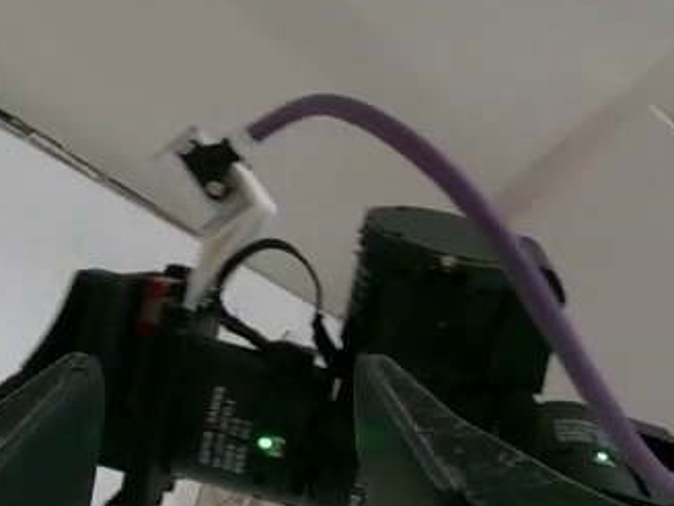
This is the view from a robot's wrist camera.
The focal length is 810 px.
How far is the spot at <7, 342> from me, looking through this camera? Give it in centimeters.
49.8
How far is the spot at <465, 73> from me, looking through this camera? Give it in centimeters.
88.9
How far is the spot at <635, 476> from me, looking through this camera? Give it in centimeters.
27.7
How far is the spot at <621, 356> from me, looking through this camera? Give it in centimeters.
92.6
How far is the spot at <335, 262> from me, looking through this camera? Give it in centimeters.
102.3
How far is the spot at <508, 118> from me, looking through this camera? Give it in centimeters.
96.6
